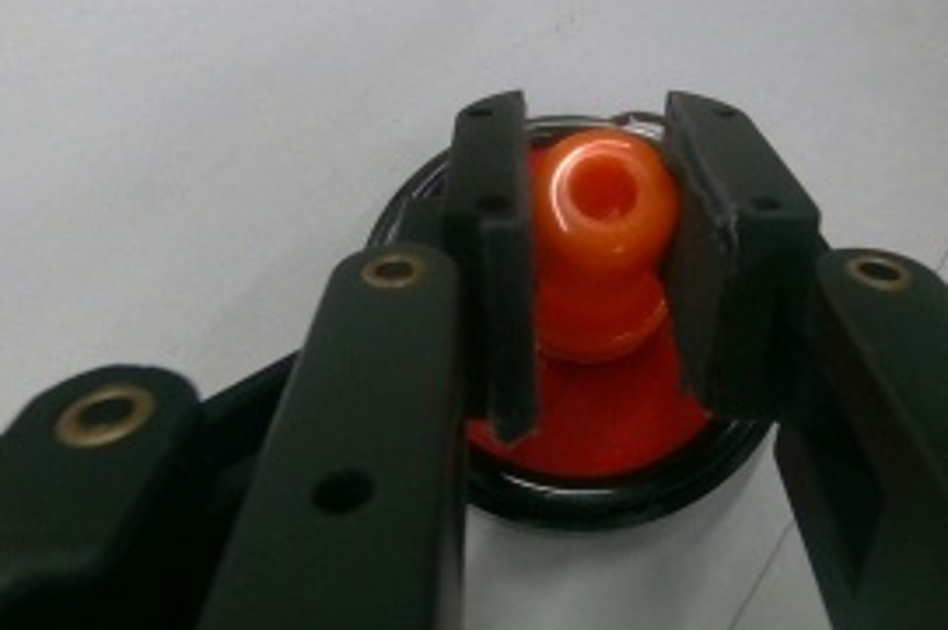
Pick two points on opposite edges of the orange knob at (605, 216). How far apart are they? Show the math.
Real size ≈ 3.1 cm
Edge pixels: (605, 131), (605, 358)
Size in the image = 358 − 131 = 227 px
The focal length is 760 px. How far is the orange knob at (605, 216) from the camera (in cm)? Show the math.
Distance = focal length × real size ÷ size in the image = 760 × 3.1 ÷ 227 = 10.4 cm
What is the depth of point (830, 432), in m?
0.07
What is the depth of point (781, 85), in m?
0.15
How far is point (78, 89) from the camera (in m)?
0.15
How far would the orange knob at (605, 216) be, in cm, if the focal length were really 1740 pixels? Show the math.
Distance = focal length × real size ÷ size in the image = 1740 × 3.1 ÷ 227 = 23.8 cm
